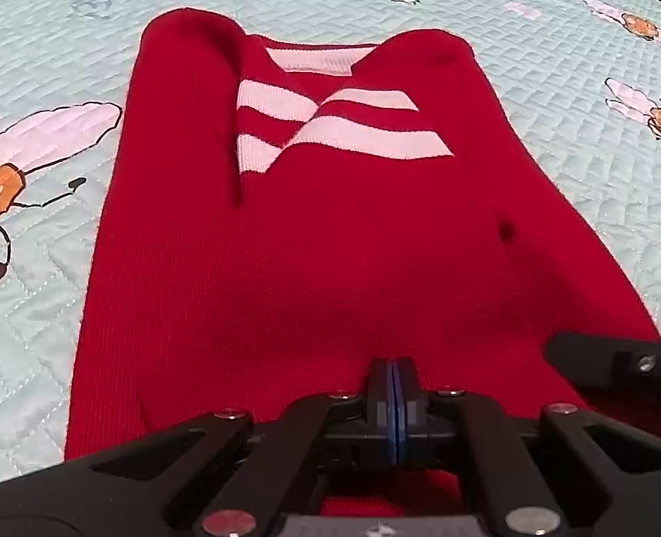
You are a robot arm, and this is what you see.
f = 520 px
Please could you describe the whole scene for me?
A red knitted garment with pale stripes near its neckline lies on a pale quilted cover decorated with cartoon-like winged figures. The black jaws of a gripper reach in from the bottom of the view, over the lower part of the garment.
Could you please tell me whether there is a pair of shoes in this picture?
No, there are no shoes in view.
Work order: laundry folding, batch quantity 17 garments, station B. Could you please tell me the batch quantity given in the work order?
The batch quantity in the work order is 17 garments.
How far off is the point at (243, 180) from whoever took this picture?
About 0.196 m.
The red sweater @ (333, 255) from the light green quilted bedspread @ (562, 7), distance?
About 0.616 m.
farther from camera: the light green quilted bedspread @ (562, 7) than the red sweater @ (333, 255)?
Yes.
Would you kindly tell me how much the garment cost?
The photo can't tell me that.
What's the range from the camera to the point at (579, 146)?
About 0.306 m.
